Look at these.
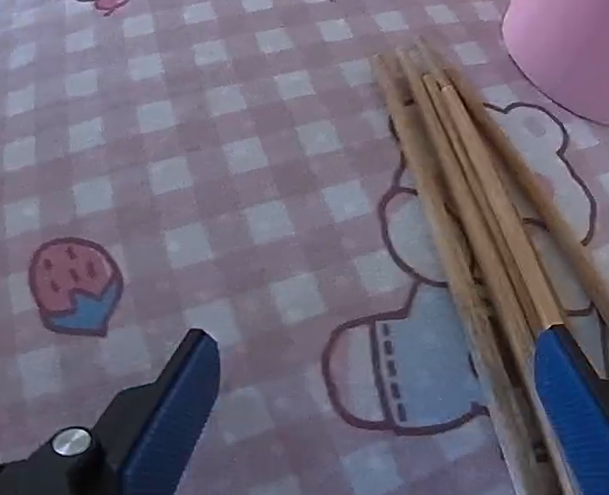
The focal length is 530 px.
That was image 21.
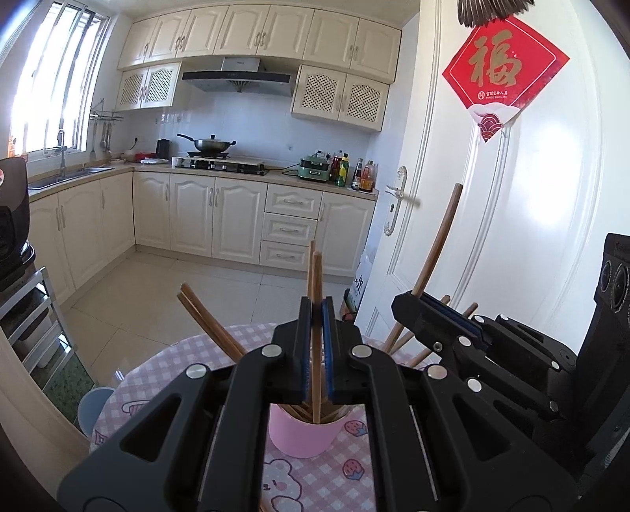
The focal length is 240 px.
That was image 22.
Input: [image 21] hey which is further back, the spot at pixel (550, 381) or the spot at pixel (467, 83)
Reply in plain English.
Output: Looking at the spot at pixel (550, 381) and the spot at pixel (467, 83), the one further back is the spot at pixel (467, 83).
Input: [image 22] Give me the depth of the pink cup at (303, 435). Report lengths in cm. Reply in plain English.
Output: In camera coordinates, the pink cup at (303, 435) has a depth of 17.3 cm.
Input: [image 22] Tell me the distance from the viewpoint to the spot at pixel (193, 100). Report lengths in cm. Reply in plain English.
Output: The spot at pixel (193, 100) sits 182.6 cm from the camera.
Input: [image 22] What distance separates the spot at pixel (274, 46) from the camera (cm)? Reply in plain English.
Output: Judging by eye, the spot at pixel (274, 46) is 141.1 cm from the camera.
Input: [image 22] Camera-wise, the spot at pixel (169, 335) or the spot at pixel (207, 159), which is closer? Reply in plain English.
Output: Checking the spot at pixel (169, 335) against the spot at pixel (207, 159), the one with less depth is the spot at pixel (169, 335).
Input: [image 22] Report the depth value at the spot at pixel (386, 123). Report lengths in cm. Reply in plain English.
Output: Looking through the camera, the spot at pixel (386, 123) is about 173.2 cm away.
